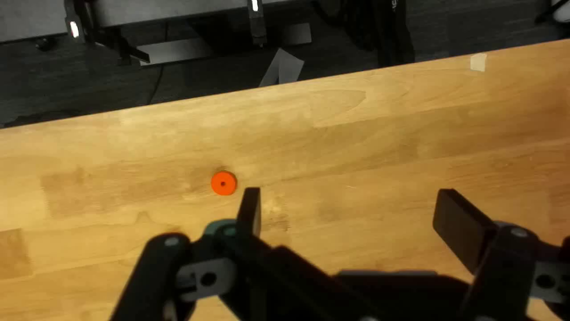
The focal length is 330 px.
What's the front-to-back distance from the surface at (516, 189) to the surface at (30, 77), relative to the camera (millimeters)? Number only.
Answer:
730
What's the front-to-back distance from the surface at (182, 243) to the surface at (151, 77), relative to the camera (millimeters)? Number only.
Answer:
1159
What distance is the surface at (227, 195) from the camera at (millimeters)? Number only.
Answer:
503
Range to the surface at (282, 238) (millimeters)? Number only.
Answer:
520
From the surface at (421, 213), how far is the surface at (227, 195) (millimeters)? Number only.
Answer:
309
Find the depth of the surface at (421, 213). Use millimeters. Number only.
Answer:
523
